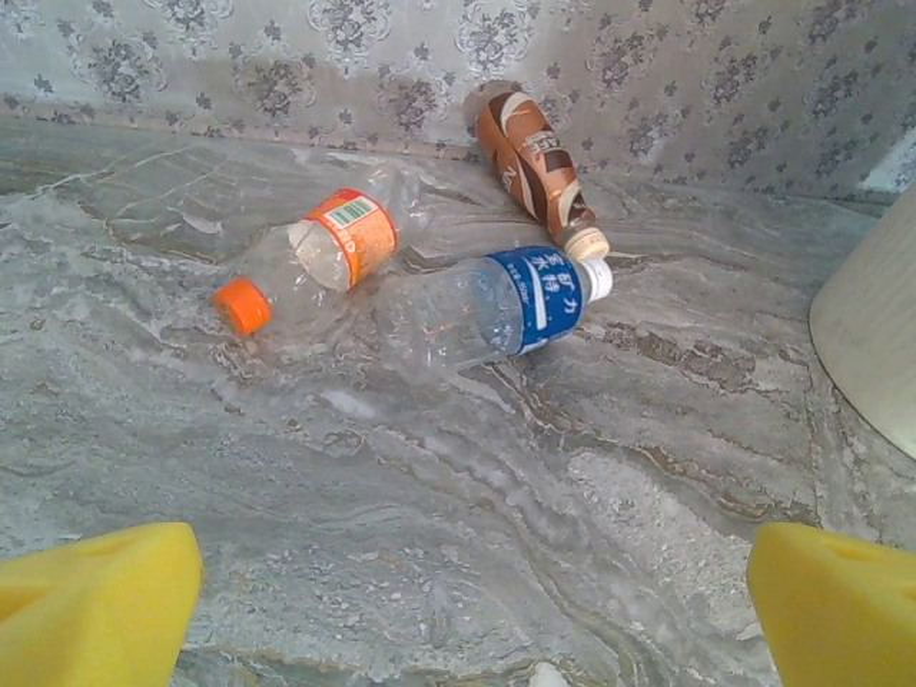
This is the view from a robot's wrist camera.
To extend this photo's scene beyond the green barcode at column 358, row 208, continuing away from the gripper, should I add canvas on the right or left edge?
left
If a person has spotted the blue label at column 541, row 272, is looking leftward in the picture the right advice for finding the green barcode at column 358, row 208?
yes
